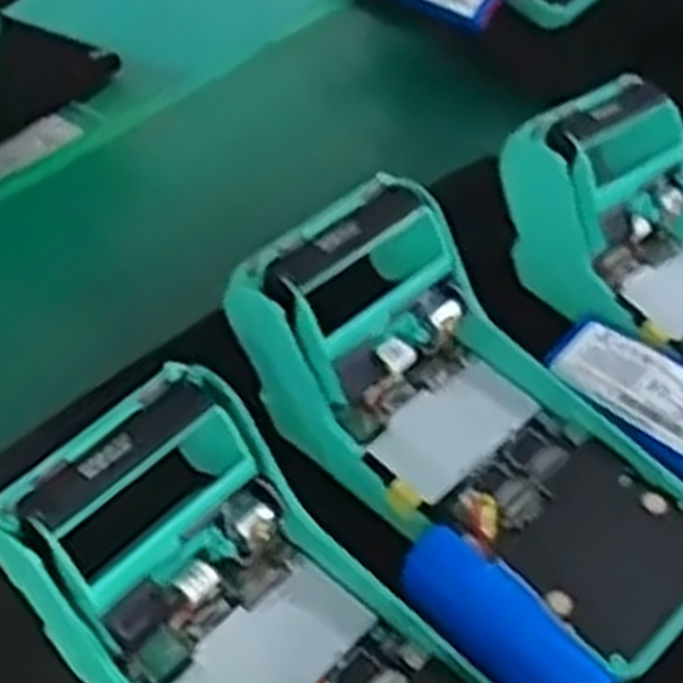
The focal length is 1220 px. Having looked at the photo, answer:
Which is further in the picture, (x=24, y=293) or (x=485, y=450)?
(x=24, y=293)

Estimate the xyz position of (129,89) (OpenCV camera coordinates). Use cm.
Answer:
(-14.4, -17.1, 83.9)

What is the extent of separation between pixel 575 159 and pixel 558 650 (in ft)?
0.59

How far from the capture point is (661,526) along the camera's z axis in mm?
391

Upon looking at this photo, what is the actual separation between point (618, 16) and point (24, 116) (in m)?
0.40

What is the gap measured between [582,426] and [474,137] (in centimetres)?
44.6

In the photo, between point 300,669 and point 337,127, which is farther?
point 337,127

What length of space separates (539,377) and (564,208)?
0.07m

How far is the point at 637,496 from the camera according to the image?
1.301 ft

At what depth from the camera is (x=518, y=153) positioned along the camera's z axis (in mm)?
448

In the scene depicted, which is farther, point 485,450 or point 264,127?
point 264,127

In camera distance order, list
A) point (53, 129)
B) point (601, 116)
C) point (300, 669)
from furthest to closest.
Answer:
1. point (53, 129)
2. point (601, 116)
3. point (300, 669)

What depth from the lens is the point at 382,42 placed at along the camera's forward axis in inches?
32.32

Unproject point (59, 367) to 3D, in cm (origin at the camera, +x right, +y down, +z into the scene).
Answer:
(-21.8, 2.0, 95.0)

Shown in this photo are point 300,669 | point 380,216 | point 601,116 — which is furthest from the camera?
point 601,116

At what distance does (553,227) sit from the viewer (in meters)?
0.45

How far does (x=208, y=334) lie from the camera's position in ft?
1.31

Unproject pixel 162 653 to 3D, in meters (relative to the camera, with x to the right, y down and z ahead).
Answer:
(-0.051, 0.090, 0.351)

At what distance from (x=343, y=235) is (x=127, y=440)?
10.1 centimetres

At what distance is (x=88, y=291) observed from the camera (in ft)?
3.11

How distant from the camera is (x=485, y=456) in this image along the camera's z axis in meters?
0.40

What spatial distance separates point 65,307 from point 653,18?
0.48m

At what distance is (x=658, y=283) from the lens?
19.07 inches
